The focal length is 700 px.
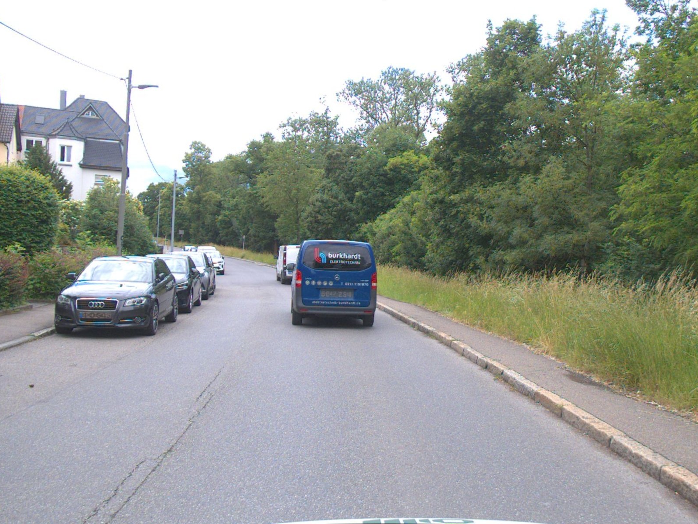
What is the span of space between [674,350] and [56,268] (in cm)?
1545

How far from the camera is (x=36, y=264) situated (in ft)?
59.4

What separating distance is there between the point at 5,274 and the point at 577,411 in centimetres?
1251

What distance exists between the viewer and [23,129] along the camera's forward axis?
7852 centimetres

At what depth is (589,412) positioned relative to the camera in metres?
6.68

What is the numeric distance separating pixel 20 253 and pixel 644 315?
13.3 meters

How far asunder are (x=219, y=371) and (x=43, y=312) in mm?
8435

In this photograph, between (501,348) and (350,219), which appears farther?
(350,219)

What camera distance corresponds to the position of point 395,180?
190 feet

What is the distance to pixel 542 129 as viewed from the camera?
2737 cm

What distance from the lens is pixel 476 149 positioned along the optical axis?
30.3 m

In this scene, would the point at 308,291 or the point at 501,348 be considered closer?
the point at 501,348

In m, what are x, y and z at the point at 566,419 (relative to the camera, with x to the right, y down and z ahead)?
(2.14, 1.48, 6.88)

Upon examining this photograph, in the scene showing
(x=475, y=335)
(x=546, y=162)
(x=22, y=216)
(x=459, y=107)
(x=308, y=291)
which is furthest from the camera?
(x=459, y=107)

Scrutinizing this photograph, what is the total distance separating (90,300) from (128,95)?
45.7 feet

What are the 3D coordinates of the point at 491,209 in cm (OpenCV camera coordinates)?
(538, -187, 2632)

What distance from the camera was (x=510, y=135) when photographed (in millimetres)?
26254

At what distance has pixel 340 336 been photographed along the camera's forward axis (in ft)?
46.5

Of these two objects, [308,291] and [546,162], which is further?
[546,162]

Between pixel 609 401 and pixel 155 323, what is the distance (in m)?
8.92

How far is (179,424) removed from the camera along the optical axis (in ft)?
21.9

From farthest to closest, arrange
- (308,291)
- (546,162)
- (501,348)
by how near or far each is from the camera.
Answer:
(546,162), (308,291), (501,348)

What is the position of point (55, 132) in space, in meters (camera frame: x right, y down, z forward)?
(-32.53, -13.71, 79.59)
